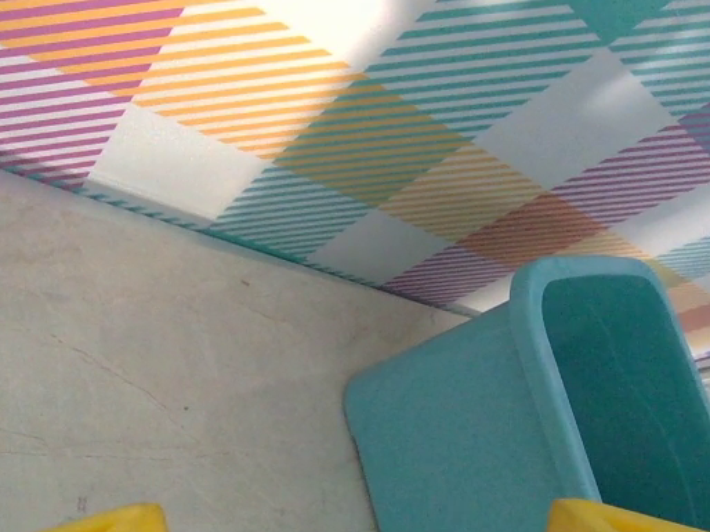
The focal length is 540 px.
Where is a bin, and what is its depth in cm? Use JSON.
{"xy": [562, 393], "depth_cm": 26.9}
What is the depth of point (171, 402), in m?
0.330
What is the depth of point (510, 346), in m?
0.289
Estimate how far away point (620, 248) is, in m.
0.471
